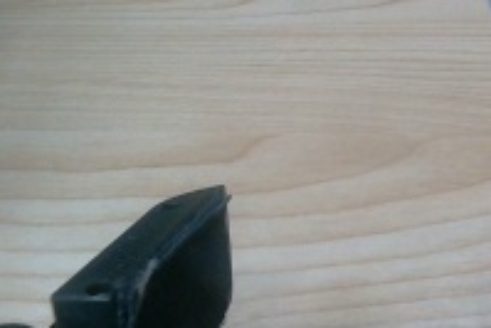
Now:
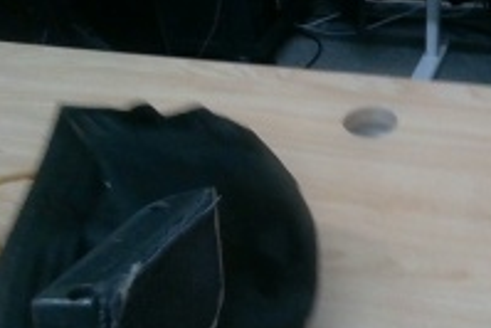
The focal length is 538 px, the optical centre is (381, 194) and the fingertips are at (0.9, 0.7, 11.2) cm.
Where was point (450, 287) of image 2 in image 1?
[156, 8]
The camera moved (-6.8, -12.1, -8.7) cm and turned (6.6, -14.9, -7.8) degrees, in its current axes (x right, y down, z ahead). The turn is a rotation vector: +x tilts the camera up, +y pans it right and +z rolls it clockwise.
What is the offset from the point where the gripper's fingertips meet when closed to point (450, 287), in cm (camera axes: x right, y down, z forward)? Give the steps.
Match in image 1: (156, 8)
Lens distortion: small
Corrected for the turn = (156, 8) rotated by (-6.6, 14.9, 7.8) degrees = (332, 68)
Parallax in y = 68 − 287 = -219 px
Pixels from centre = 68 − 194 = -126 px
Depth = (focal length × move down − pixels from centre × move ahead) / parallax = (538 × (-12.1) − (-126) × (-8.7)) / (-219) = (-6509.8 − 1096.2) / (-219) = -7606 / (-219) = 34.7 cm
Right of the camera = (x − centre x) × depth / focal length = (450 − 381) × 34.7 / 538 = 4.5 cm
Down from the camera = (y − centre y) × depth / focal length = (287 − 194) × 34.7 / 538 = 6.0 cm
From the fingertips = (right, down, depth) − fingertips = (4.5, 6.0, 34.7) − (0.9, 0.7, 11.2) = (3.6, 5.3, 23.5) cm
Between the fingers? no
